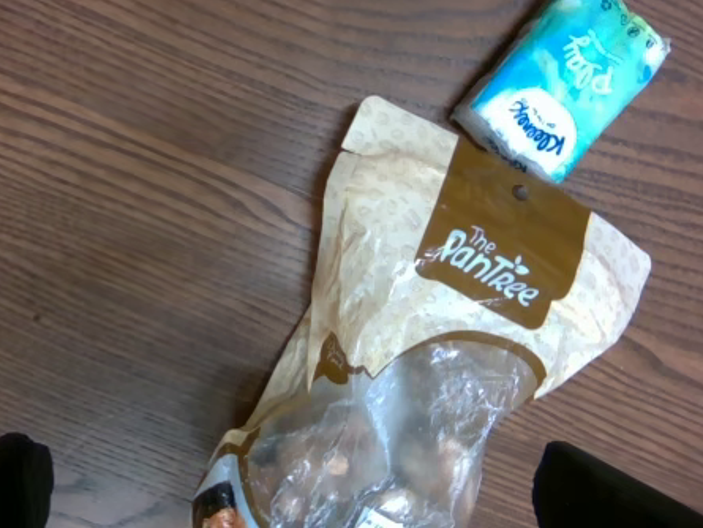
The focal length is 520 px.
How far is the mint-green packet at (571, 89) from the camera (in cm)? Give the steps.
Physical size ≈ 5.1 cm
Edges: (517, 43), (609, 122)
Size in pixels = sqrt((609 - 517)^2 + (122 - 43)^2) = 121 px
Distance from the camera = focal length * physical size / size in pixels = 520 * 5.1 / 121 = 21.9 cm
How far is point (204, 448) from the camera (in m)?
0.247
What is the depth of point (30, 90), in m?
0.224
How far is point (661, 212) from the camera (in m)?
0.246
